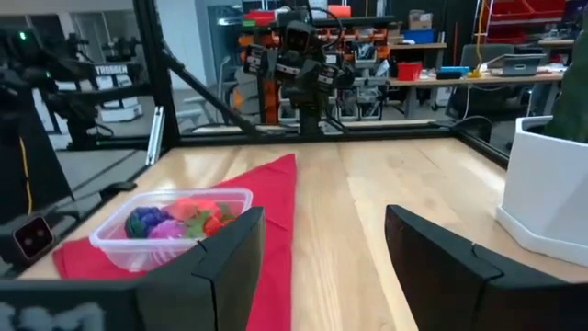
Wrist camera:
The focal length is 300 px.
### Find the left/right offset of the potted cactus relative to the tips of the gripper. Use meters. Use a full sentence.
Lining my fingers up with the potted cactus takes a sideways move of 0.268 m right.

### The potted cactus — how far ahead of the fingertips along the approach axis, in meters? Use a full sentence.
For the fingertips to be even with the potted cactus, the arm must advance 0.196 m.

